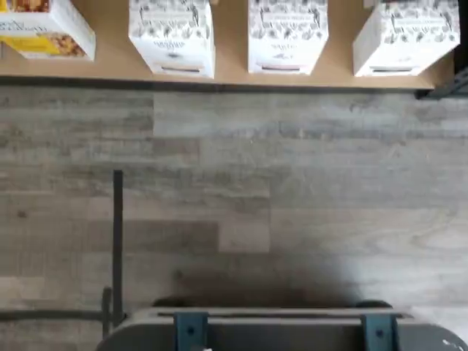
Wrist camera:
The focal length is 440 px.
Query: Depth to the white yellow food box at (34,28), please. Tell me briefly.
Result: Looks like 711 mm.
